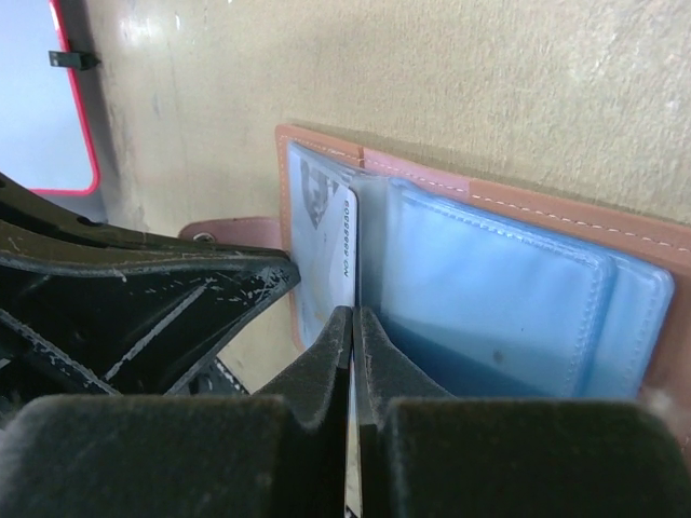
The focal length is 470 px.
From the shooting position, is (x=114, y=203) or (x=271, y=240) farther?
(x=114, y=203)

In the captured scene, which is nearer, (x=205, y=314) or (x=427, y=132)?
(x=427, y=132)

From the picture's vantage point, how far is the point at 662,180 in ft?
0.269

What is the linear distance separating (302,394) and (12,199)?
0.485ft

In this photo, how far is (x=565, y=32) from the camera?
90 mm

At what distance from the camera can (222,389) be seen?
351 millimetres

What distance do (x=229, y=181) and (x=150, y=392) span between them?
117mm

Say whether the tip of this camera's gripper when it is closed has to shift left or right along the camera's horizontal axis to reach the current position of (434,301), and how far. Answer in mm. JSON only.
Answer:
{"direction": "right", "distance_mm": 21}

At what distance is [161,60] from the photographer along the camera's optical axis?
294 millimetres

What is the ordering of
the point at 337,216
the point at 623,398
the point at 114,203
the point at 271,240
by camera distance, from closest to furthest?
the point at 623,398 → the point at 337,216 → the point at 271,240 → the point at 114,203

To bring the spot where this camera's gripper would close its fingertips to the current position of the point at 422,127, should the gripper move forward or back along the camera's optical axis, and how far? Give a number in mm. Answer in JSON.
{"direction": "back", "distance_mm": 22}

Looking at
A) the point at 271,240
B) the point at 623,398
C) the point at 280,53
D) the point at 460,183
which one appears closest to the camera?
the point at 623,398

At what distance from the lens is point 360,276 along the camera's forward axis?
0.149 m

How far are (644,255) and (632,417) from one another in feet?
0.215

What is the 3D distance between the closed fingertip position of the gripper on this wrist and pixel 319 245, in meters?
0.030

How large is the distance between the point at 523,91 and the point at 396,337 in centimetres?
7.5

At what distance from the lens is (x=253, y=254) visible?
0.603ft

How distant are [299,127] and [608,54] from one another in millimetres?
112

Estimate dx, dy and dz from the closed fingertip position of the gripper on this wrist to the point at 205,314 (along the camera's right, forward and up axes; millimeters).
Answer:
(-56, 32, -4)

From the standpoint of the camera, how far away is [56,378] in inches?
6.27

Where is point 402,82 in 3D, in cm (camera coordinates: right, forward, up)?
(1.6, 13.0, 4.9)

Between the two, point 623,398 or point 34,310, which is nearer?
point 623,398

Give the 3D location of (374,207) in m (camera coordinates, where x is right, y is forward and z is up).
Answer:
(0.008, 0.136, 0.015)

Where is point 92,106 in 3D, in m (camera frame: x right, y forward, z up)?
(-0.255, 0.479, 0.154)

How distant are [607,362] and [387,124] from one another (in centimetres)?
8.7

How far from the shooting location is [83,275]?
0.508ft

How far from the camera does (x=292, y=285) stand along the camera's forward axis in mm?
190
